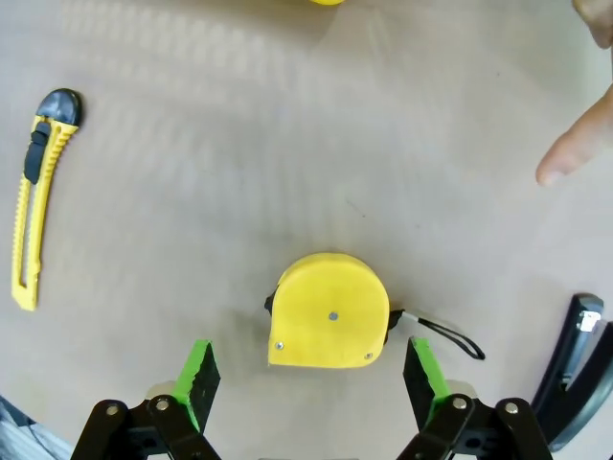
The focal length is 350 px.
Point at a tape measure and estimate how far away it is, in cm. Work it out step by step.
Pixel: (328, 310)
Opposite edges: (272, 307), (389, 312)
Size in the image = √((389 − 272)² + (312 − 307)²) = 117 px
True size ≈ 5.7 cm
Depth = focal length × true size / size in the image = 350 × 5.7 / 117 = 17.1 cm
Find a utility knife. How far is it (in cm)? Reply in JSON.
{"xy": [38, 192], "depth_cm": 16.3}
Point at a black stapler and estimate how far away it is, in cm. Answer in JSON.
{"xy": [575, 368], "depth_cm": 18.0}
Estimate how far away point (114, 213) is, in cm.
17.5
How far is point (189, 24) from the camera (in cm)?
15.7
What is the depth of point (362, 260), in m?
0.181
